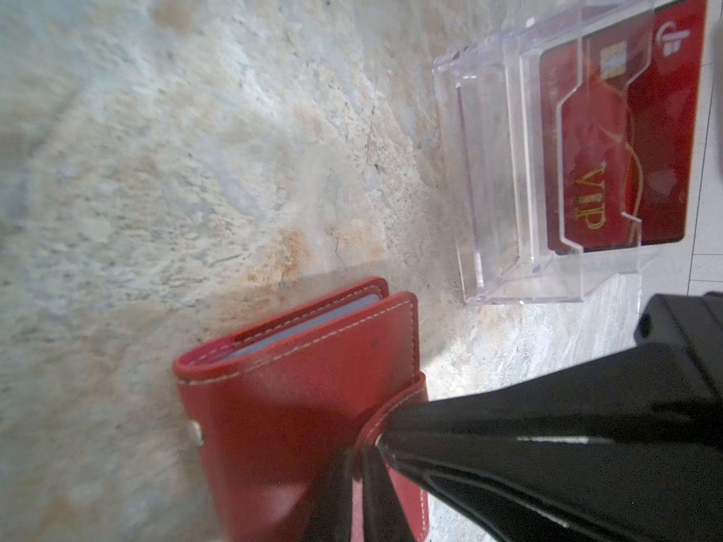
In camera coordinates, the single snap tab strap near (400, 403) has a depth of 4.2 inches.
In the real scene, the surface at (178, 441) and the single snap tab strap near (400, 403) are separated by 2.7 inches, point to point.
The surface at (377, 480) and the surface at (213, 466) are 1.6 inches apart.
